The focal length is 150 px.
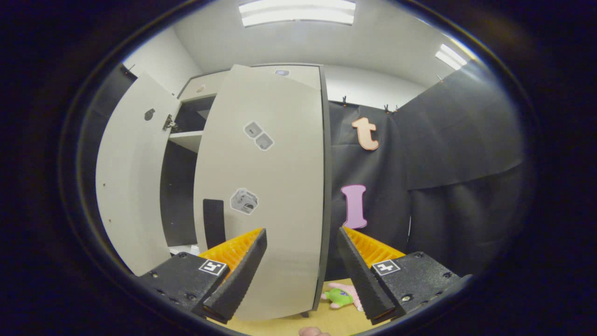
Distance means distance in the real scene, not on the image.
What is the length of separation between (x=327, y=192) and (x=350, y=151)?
0.615 m

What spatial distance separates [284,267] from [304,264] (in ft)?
0.147

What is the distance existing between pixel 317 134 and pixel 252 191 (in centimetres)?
19.9

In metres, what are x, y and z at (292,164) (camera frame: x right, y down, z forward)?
(-0.014, -0.017, 0.304)

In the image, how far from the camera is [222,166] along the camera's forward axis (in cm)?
25.9

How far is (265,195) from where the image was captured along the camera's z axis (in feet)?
0.918

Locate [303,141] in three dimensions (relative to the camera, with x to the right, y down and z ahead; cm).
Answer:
(0.9, -7.4, 31.8)

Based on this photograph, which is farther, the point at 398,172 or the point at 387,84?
the point at 387,84

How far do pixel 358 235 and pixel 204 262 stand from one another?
129 millimetres

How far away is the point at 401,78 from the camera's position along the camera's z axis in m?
1.092

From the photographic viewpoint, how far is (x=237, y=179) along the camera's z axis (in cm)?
26.7

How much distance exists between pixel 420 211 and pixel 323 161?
0.847m

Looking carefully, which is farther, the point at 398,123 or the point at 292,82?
the point at 398,123

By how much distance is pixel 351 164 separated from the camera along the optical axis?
0.831 m

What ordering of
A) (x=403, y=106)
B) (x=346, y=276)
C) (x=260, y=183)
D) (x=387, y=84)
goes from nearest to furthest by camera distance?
(x=260, y=183), (x=346, y=276), (x=403, y=106), (x=387, y=84)

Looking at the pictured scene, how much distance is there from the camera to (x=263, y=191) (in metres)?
0.280

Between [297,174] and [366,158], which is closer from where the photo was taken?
[297,174]

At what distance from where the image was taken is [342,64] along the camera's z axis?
43.41 inches

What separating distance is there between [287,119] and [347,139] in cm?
65.6

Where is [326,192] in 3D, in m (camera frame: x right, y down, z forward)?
(0.057, 0.050, 0.312)

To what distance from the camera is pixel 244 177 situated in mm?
272

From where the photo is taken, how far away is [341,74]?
1.066 m

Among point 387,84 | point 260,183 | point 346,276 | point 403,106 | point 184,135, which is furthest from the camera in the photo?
point 387,84
